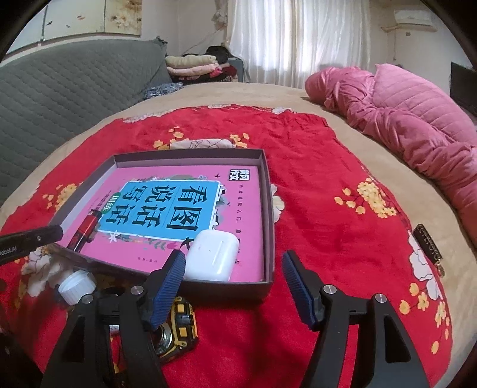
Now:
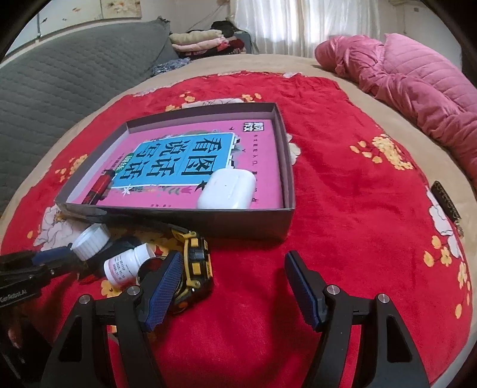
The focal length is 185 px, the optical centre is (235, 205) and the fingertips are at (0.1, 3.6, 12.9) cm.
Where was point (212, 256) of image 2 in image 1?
[197, 315]
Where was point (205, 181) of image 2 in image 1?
[190, 237]
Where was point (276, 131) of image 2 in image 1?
[261, 184]
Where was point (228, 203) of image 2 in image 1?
[212, 271]
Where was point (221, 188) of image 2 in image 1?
[205, 253]
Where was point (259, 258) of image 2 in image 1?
[240, 319]
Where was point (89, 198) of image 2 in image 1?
[76, 239]
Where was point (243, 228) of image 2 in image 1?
[225, 293]
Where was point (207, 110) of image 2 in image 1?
[194, 153]
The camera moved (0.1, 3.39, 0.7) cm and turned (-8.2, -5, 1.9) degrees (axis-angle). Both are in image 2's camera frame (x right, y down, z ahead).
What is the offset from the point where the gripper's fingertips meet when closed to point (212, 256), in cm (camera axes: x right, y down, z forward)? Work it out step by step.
In image 1: (197, 315)
Lens distortion: too large to triangulate
Depth ≈ 14.5 cm
Right of the camera ≈ -1.9 cm
Down from the camera ≈ 4.2 cm
Offset = (right, down, depth) - fingertips = (-1.9, 4.2, 14.5) - (0.1, 3.6, 12.9) = (-2.0, 0.6, 1.6) cm
Between the fingers? maybe
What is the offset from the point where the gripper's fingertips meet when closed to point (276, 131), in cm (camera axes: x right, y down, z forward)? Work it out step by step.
In image 1: (261, 184)
Lens distortion: too large to triangulate
Depth ≈ 24.1 cm
Right of the camera ≈ 5.8 cm
Down from the camera ≈ -10.4 cm
Offset = (right, down, depth) - fingertips = (5.8, -10.4, 24.1) - (0.1, 3.6, 12.9) = (5.7, -14.0, 11.2) cm
Between the fingers? no
